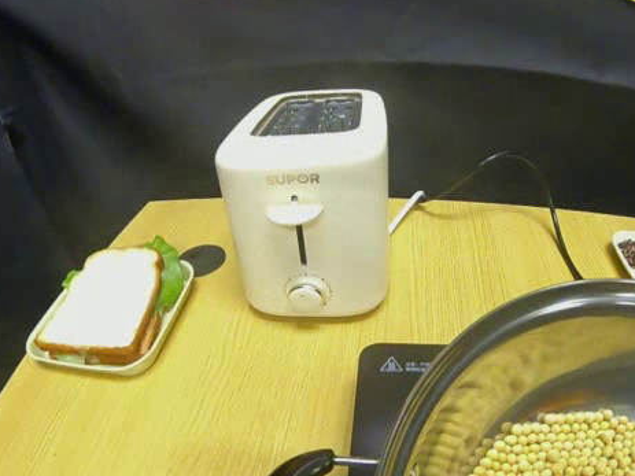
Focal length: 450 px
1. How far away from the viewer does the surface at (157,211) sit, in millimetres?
547 mm
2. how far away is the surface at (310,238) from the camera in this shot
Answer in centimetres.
29.9 cm
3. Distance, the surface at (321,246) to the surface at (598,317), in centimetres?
18.5 cm
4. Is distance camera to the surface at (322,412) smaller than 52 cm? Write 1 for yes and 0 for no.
1
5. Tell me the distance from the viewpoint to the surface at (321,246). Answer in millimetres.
303 mm
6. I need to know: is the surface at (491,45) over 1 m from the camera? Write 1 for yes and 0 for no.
0
